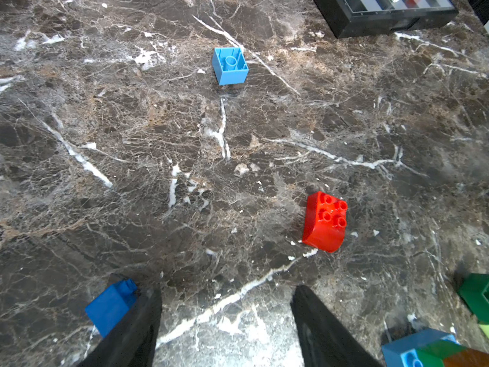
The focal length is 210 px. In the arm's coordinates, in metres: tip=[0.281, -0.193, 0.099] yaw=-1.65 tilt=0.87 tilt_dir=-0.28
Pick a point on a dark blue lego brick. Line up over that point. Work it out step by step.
Dark blue lego brick: at (112, 303)
Going straight down, the gripper lands at: (201, 281)
Offset right in the image ≈ -0.059 m
Offset up in the image ≈ -0.010 m
Image right, in the arm's axes = (cos(yaw), sin(yaw)) = (cos(-1.65), sin(-1.65)) = (-0.079, -0.997)
Image up, in the arm's axes = (-sin(yaw), cos(yaw)) = (0.997, -0.079)
Move = offset right × image right + offset up × image up = -0.059 × (-0.079, -0.997) + (-0.010) × (0.997, -0.079) = (-0.005, 0.060) m
Goal = tip + move = (0.281, -0.193) + (-0.005, 0.060) = (0.276, -0.133) m
Length of the move = √((-0.005)² + 0.060²) = 0.060 m
Already lined up (within 0.02 m)? 0.060 ≥ 0.02, so no
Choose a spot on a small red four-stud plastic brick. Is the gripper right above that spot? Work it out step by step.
Small red four-stud plastic brick: at (324, 233)
Going straight down, the gripper lands at: (201, 281)
Offset right in the image ≈ 0.112 m
Offset up in the image ≈ 0.037 m
Image right, in the arm's axes = (cos(yaw), sin(yaw)) = (cos(-1.65), sin(-1.65)) = (-0.079, -0.997)
Image up, in the arm's axes = (-sin(yaw), cos(yaw)) = (0.997, -0.079)
Move = offset right × image right + offset up × image up = 0.112 × (-0.079, -0.997) + 0.037 × (0.997, -0.079) = (0.028, -0.115) m
Goal = tip + move = (0.281, -0.193) + (0.028, -0.115) = (0.309, -0.308) m
Length of the move = √(0.028² + (-0.115)²) = 0.118 m
Lined up (within 0.02 m)? 0.118 ≥ 0.02, so no
